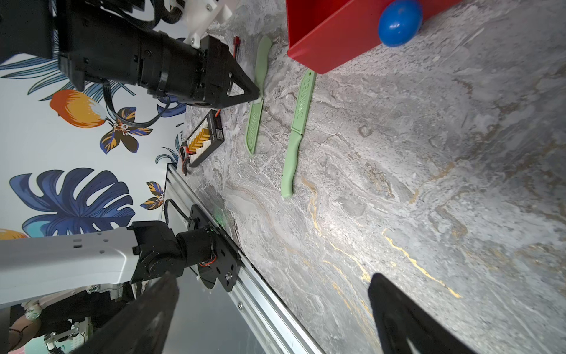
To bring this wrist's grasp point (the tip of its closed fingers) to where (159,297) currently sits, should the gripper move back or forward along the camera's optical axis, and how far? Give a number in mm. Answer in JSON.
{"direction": "back", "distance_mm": 20}

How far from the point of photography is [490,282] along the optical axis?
149mm

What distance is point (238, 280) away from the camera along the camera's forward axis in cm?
36.5

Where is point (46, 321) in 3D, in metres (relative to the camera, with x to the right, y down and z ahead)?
(-1.212, 0.741, 1.053)

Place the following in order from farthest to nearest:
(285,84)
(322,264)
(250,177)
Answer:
(250,177)
(285,84)
(322,264)

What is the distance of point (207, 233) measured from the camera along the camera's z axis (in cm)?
40.1

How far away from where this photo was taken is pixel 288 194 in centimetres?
27.3

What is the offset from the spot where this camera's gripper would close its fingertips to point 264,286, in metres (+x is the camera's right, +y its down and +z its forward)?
(-0.016, 0.118, 0.220)

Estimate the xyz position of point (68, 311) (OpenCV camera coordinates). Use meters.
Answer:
(-1.157, 0.728, 1.110)

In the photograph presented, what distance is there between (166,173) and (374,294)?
0.641m

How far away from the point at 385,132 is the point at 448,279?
131 millimetres

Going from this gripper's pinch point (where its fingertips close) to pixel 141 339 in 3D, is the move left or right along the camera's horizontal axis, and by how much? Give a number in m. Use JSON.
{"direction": "left", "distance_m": 0.044}

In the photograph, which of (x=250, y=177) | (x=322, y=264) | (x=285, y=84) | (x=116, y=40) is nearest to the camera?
(x=116, y=40)

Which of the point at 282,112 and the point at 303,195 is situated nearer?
the point at 303,195

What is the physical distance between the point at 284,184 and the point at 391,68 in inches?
6.73

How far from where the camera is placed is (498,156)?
0.483 feet

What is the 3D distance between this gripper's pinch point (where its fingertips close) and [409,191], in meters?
0.159

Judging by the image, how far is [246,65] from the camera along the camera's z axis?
354 millimetres

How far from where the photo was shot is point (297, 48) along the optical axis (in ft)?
0.630

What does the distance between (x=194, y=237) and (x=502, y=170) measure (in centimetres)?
41.4

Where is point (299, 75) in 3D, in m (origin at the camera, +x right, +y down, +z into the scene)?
(0.035, -0.127, 0.274)

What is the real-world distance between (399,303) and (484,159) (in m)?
0.148

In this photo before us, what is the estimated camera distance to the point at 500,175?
14.6cm

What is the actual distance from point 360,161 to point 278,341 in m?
0.272

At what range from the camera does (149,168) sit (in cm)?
57.1

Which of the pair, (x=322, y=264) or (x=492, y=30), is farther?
(x=322, y=264)

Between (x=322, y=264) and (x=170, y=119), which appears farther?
(x=170, y=119)
